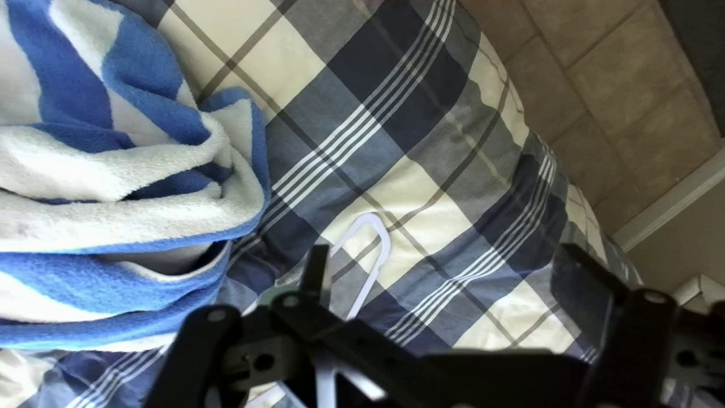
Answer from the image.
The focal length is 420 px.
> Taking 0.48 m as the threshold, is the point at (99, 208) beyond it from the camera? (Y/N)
N.
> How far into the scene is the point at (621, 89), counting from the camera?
It's about 1.264 m away.
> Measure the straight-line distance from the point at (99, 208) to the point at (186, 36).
Close to 0.209 m.
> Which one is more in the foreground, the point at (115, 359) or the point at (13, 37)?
It's the point at (13, 37).
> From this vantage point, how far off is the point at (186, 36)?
Roughly 0.447 m.
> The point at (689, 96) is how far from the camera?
Close to 1.300 m.
